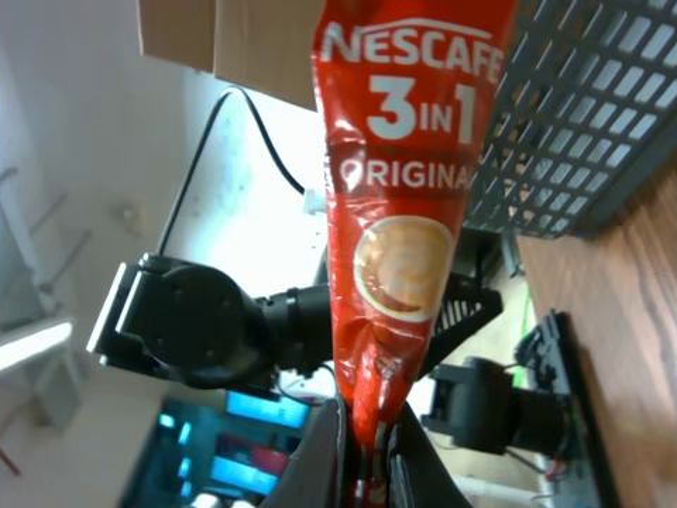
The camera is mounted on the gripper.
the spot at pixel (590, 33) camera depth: 36.0 centimetres.
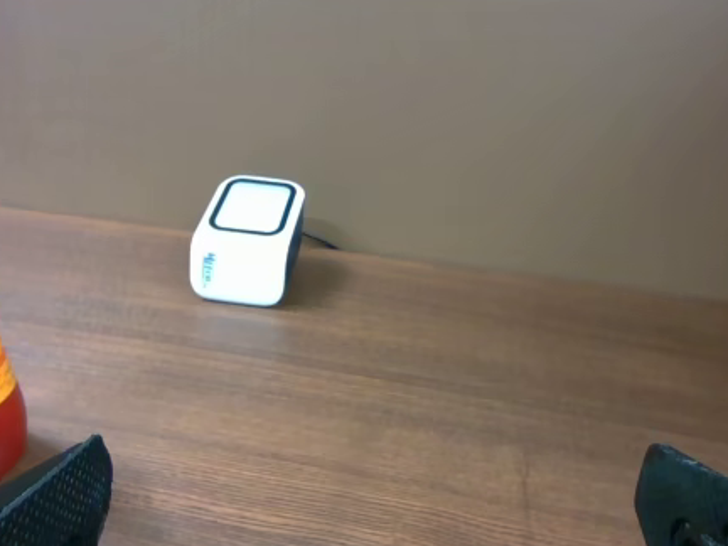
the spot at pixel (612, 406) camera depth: 41.7 centimetres.
